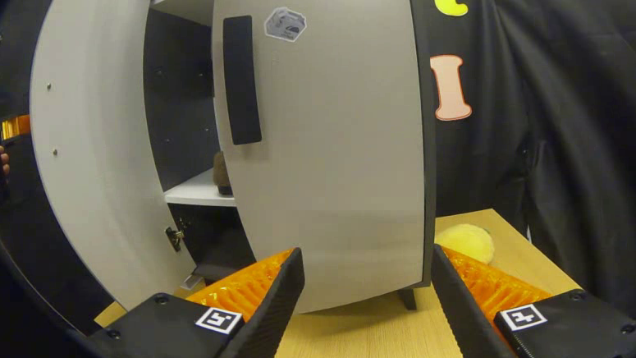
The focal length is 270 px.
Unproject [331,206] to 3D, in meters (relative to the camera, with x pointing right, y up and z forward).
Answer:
(0.016, -0.040, 0.331)

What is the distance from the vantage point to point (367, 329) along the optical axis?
44.1 centimetres

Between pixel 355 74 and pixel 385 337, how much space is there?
1.687 ft

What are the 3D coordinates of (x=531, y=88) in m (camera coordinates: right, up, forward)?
(0.839, 0.387, 0.720)

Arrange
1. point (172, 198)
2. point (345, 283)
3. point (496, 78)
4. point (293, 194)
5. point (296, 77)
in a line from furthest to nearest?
point (496, 78) → point (172, 198) → point (345, 283) → point (293, 194) → point (296, 77)

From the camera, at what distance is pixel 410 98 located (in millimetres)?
293

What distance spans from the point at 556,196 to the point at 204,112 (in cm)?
122.6

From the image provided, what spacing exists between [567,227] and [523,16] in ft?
3.26

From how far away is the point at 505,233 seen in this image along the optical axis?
2.124ft

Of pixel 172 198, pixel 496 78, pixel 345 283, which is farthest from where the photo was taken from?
pixel 496 78

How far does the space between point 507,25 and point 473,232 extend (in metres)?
1.04

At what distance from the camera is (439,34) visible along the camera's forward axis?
0.85 meters

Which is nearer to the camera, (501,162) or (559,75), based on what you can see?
(559,75)

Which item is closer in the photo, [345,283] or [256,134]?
[256,134]

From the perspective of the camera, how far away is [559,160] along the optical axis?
0.65 metres

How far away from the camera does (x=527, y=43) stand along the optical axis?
2.166ft

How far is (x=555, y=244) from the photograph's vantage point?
2.124 ft

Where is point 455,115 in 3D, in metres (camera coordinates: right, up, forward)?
(0.558, 0.285, 0.925)

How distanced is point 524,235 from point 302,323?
0.97 m

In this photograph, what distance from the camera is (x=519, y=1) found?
597 mm

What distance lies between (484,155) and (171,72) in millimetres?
1183

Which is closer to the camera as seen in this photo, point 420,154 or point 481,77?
point 420,154

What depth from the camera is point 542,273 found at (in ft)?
1.40
